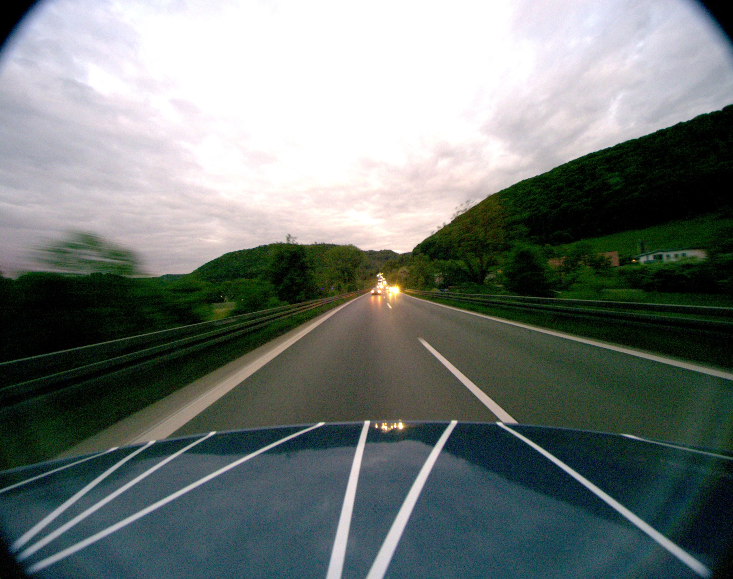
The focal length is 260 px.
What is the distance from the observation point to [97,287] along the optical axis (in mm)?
10784

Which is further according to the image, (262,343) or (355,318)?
(355,318)

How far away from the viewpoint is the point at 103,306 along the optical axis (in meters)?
11.7

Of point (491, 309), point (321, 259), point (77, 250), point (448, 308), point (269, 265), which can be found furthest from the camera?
point (321, 259)

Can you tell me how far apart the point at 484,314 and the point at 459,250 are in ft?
59.9

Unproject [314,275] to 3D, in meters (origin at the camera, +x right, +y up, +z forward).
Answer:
(-8.23, 2.55, 39.20)

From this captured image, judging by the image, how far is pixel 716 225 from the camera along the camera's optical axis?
45.7 m

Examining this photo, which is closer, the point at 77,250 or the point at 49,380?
the point at 49,380

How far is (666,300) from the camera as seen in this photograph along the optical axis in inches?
1671

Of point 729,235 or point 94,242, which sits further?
point 729,235

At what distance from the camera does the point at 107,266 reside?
33.5ft

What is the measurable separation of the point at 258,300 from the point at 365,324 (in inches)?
656

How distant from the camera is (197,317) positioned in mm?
13429

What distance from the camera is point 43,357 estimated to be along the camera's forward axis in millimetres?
10070

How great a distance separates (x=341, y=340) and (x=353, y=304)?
1808 cm

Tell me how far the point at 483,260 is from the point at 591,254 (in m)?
57.7

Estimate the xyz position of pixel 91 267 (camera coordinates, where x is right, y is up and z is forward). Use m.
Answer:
(-10.42, 0.94, 9.69)

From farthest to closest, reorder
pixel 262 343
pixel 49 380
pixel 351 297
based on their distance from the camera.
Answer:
pixel 351 297 > pixel 262 343 > pixel 49 380

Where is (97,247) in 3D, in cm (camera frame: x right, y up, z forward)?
(-1056, 177, 1007)

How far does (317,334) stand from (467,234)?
98.2ft

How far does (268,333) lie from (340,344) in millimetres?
2554

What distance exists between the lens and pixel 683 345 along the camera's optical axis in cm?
537

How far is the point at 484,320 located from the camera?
1198cm
